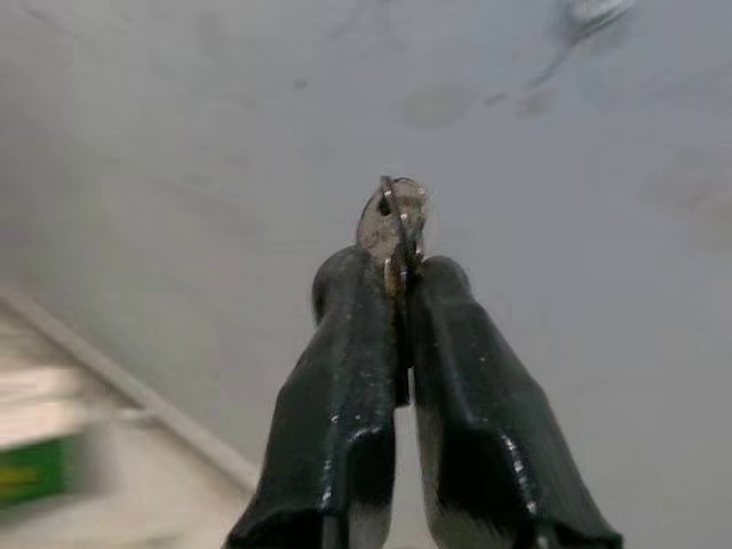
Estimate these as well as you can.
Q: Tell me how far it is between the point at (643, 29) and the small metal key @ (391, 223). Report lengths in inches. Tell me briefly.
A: ~16.9 inches
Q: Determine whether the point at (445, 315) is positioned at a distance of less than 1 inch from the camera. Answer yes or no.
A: no
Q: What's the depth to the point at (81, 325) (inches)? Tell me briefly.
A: Estimated at 39.6 inches.
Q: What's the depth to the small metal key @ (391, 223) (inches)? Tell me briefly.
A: It's 3.9 inches away.
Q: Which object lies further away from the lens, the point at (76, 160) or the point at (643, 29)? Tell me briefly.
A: The point at (76, 160), it's more distant.
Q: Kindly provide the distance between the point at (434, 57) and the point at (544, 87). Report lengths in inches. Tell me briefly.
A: Looks like 4.8 inches.
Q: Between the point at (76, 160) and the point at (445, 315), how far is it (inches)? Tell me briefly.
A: Around 40.5 inches.
